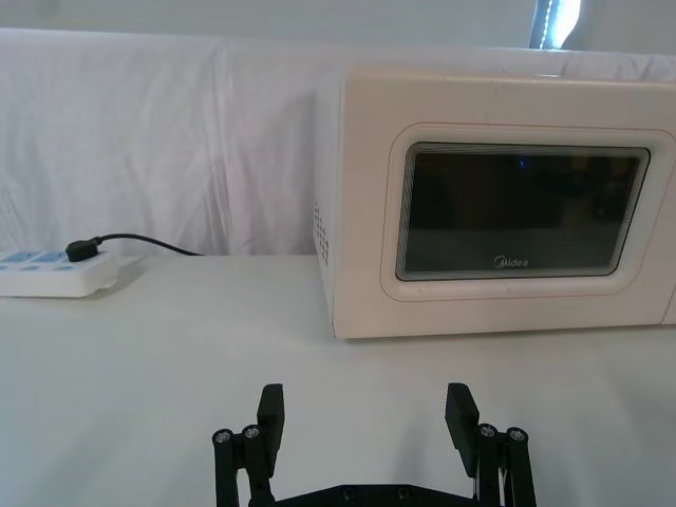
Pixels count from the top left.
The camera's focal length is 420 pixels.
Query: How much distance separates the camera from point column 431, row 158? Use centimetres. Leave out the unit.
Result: 33.9
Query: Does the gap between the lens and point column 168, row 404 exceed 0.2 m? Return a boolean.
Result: true
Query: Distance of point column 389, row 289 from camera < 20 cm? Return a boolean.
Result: false
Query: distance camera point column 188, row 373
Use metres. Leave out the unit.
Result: 0.360
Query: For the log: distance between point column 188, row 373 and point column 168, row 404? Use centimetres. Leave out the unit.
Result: 3.9
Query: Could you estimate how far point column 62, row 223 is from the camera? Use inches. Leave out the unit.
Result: 25.0
